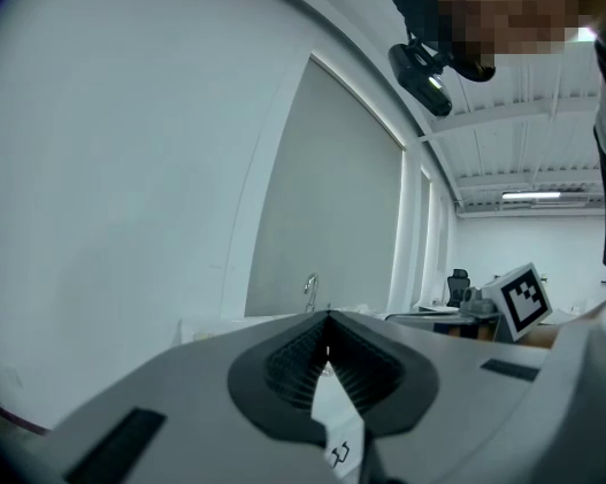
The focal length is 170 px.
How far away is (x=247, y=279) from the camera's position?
26.00 inches

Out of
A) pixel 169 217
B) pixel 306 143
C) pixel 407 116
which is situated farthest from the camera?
pixel 407 116

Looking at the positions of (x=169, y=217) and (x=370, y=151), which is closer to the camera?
(x=169, y=217)

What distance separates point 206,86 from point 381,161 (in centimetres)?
151.0

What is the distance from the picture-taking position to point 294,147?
93.2 centimetres

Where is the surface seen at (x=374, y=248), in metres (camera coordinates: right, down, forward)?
(0.629, 0.068, 1.458)

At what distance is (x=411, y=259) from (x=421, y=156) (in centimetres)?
134.1

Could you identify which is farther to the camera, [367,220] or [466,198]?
[466,198]

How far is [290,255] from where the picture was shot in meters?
0.981

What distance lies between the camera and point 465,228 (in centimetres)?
314.7

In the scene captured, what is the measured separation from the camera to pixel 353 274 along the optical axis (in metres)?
1.306

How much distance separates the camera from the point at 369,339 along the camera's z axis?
7.1 cm

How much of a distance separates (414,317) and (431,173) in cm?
287.4

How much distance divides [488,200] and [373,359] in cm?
517.1

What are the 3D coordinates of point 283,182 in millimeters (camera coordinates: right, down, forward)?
(-111, -324, 916)

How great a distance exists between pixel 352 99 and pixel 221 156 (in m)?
1.318

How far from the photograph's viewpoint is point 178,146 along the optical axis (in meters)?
0.485

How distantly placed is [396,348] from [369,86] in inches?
71.74

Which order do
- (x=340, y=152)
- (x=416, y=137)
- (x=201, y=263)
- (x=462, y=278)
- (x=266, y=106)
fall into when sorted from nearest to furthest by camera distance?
1. (x=201, y=263)
2. (x=266, y=106)
3. (x=340, y=152)
4. (x=416, y=137)
5. (x=462, y=278)

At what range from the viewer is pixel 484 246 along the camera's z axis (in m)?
2.751

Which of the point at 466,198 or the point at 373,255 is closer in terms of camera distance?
the point at 373,255

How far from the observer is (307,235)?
3.399ft

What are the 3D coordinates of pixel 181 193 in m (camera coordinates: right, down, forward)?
(-0.406, -0.151, 0.513)
